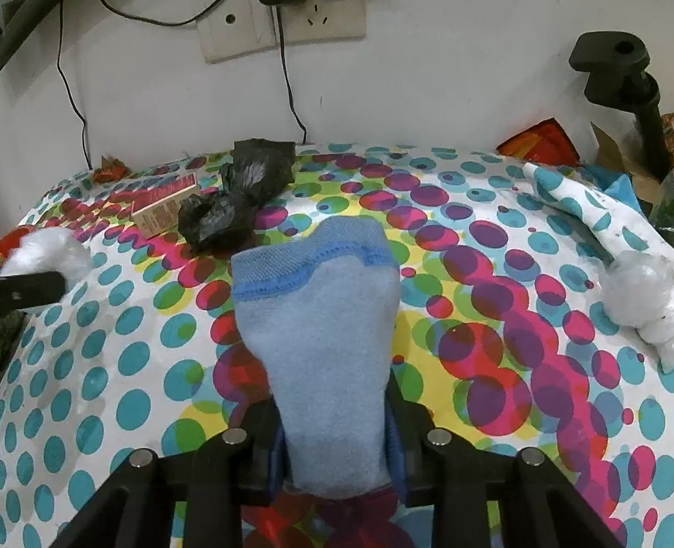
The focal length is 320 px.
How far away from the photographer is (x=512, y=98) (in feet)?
0.784

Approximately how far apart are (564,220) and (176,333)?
0.936 ft

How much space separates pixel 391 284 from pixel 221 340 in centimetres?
10.6

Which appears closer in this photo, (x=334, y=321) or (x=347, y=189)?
(x=334, y=321)

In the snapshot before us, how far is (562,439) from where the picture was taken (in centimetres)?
9.5

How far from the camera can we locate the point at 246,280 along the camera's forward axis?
0.103 meters

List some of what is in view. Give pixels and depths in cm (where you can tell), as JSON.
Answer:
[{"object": "black clamp stand", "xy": [622, 86]}, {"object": "light blue sock", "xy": [319, 327], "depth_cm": 8.9}]

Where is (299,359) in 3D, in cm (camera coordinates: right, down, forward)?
(-1.1, 2.4, 8.7)

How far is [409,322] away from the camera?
15.1 centimetres

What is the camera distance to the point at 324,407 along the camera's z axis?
8.0 cm

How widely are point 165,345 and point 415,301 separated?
0.142 metres

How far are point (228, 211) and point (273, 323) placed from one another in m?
0.122

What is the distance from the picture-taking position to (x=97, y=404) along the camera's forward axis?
0.129 meters

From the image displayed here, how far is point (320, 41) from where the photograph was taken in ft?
0.783

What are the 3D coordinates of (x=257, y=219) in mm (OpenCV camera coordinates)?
(-61, -42, 232)

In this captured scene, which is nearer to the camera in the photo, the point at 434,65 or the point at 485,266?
the point at 485,266

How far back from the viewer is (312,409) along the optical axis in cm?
8.0

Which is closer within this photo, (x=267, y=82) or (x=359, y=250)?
(x=359, y=250)
